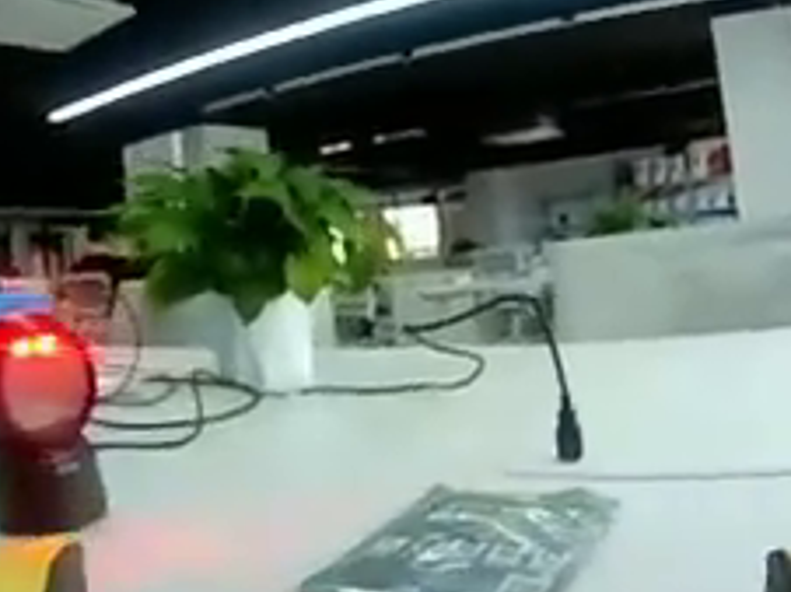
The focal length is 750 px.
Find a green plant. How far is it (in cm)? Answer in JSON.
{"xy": [253, 225], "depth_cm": 88.2}
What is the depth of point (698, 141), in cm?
554.1
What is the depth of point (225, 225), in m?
0.879
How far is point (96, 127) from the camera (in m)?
5.424
